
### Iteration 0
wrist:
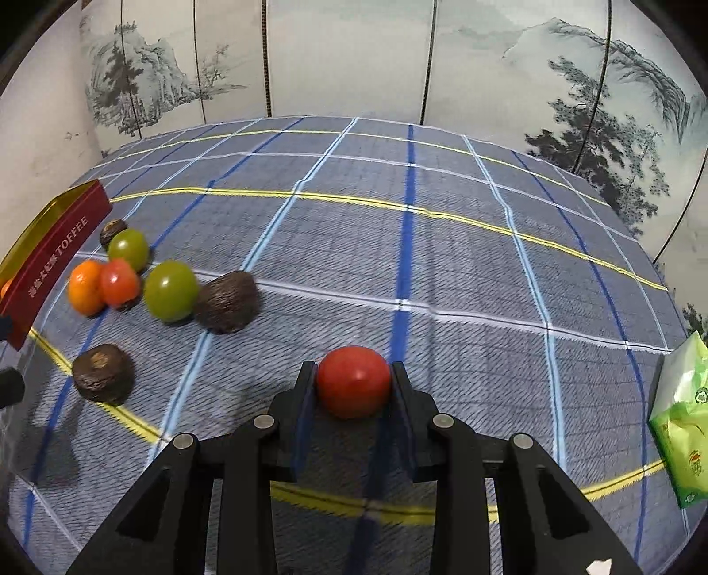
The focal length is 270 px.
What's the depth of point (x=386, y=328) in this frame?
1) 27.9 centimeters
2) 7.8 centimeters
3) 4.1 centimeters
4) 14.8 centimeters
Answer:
4
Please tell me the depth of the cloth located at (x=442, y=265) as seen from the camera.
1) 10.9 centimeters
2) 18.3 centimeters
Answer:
2

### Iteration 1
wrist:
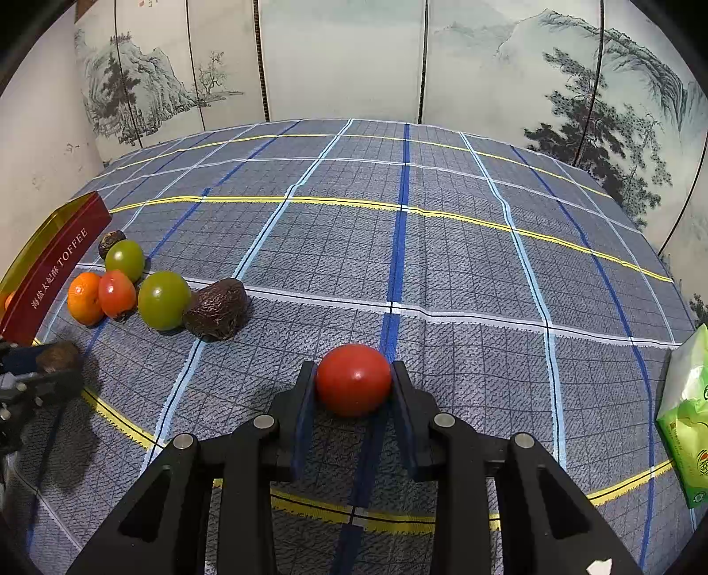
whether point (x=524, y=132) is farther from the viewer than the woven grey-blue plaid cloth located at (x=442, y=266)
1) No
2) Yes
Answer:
2
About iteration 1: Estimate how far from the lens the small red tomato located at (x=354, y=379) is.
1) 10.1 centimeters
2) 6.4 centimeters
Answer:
1
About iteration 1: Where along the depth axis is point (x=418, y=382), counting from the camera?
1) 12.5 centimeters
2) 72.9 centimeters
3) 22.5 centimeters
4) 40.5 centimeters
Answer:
1
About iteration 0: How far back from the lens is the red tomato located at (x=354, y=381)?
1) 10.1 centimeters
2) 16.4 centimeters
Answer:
1
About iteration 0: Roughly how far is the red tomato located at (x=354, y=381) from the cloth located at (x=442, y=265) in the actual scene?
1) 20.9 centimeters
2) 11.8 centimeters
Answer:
2
